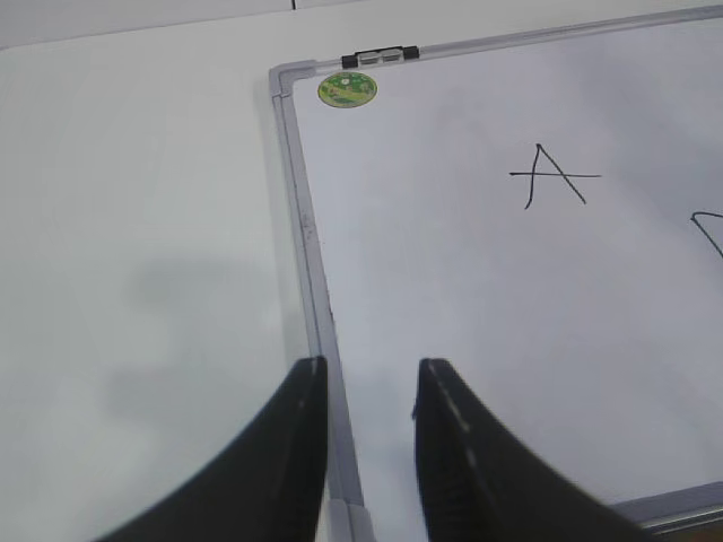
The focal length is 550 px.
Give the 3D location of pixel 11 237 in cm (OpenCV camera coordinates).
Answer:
(-25.6, -1.1, 41.0)

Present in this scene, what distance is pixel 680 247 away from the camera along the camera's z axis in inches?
14.85

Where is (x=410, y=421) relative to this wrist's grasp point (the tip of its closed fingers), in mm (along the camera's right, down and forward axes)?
(25, 59, 191)

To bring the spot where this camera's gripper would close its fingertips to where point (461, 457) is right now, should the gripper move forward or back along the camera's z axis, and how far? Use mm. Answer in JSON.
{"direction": "back", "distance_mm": 40}

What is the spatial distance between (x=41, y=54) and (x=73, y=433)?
0.412 meters

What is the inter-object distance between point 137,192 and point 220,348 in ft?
0.530

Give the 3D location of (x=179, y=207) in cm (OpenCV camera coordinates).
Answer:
(-13.8, -3.4, 42.3)

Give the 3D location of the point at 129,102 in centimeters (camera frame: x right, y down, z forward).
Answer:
(-20.9, -13.5, 50.3)

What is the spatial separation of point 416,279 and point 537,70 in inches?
10.08

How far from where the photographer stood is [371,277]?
1.223ft

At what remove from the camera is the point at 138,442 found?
0.313 m

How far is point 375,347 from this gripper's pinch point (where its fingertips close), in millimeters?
222

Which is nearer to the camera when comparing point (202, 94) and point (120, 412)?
point (120, 412)

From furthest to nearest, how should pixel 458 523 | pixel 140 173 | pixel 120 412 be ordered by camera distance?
pixel 140 173, pixel 120 412, pixel 458 523

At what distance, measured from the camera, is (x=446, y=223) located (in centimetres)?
39.9

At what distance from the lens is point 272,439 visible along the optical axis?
0.275ft

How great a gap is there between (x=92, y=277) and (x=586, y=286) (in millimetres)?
332

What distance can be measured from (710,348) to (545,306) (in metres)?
0.095

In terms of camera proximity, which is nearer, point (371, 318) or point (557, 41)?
point (371, 318)

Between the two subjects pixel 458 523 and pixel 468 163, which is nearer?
pixel 458 523

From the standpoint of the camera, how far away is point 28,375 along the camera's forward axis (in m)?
0.341

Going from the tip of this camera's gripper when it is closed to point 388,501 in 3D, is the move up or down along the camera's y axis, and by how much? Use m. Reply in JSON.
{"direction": "down", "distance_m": 0.092}

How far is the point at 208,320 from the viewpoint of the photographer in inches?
14.20

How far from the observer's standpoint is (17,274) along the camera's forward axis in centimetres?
38.9

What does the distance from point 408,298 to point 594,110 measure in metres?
0.246

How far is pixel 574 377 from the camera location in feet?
1.060

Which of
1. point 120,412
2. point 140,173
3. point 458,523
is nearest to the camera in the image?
point 458,523
